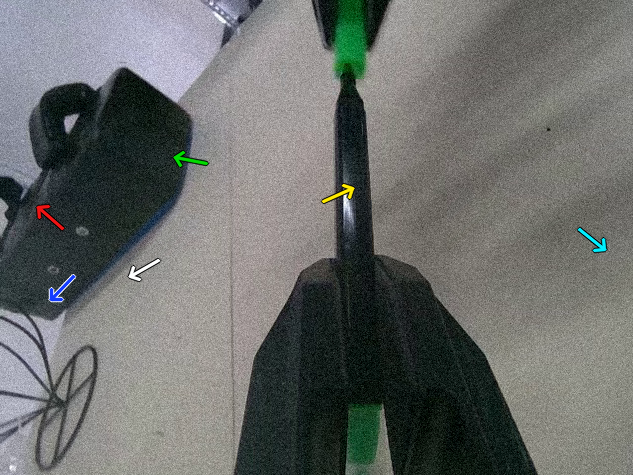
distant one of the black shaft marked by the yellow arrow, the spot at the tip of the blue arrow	the spot at the tip of the blue arrow
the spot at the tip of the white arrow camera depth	48.4 cm
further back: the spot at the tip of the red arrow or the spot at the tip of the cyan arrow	the spot at the tip of the red arrow
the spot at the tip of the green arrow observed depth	49.7 cm
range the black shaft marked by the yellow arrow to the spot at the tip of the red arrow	49.2 cm
